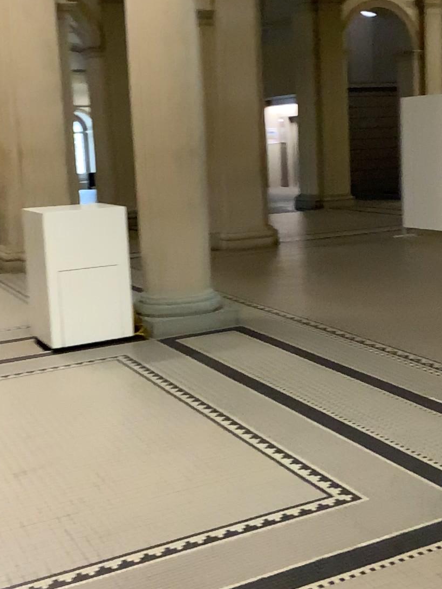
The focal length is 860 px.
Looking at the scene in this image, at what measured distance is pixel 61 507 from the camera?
3.56 m

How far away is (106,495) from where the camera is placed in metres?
3.65

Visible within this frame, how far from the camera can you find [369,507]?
335 centimetres

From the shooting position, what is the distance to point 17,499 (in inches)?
144

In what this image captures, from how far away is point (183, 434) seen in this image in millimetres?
4307

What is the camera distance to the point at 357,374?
499cm

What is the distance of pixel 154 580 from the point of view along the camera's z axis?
2936 mm

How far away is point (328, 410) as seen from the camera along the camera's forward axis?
4.49 metres
